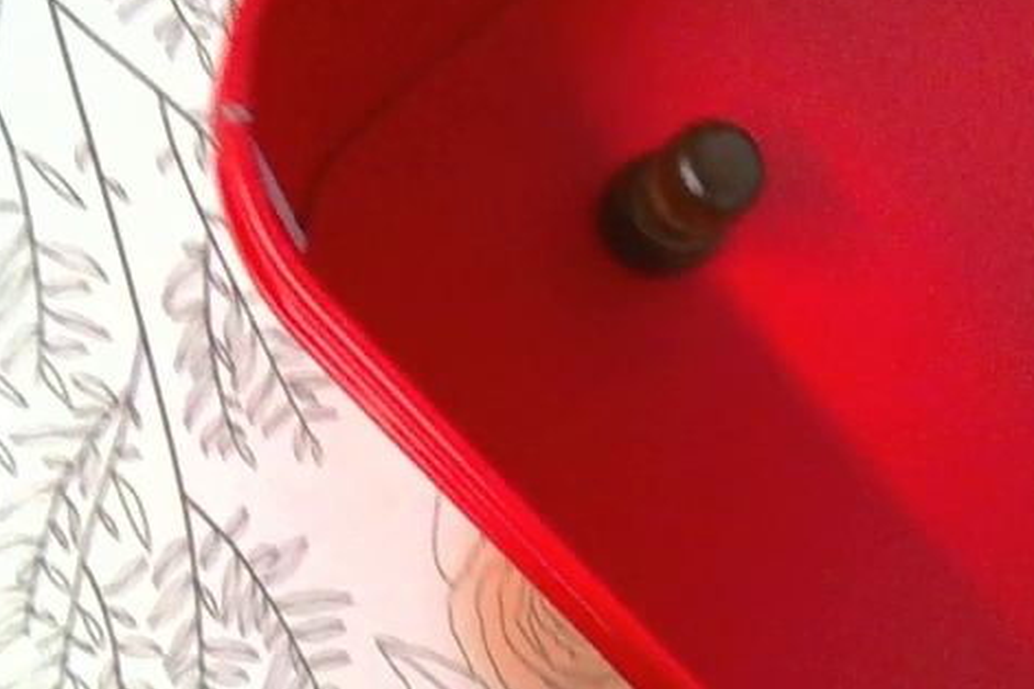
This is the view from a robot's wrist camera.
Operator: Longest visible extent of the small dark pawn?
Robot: It's 0.021 m long.
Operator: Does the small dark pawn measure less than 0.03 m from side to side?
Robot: yes
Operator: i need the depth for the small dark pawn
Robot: 0.106 m.
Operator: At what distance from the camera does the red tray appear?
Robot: About 0.130 m.
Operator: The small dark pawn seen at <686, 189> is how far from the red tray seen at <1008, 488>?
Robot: About 0.063 m.
